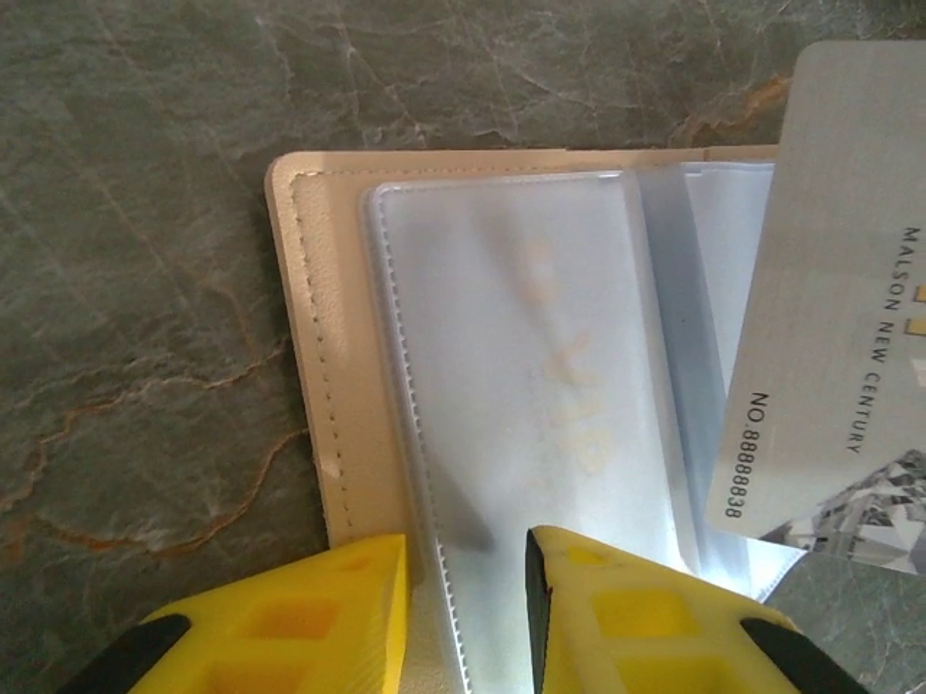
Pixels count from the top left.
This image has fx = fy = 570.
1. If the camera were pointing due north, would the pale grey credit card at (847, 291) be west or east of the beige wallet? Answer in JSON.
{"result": "east"}
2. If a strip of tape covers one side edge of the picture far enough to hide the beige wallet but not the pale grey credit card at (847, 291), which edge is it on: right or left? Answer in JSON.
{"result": "left"}
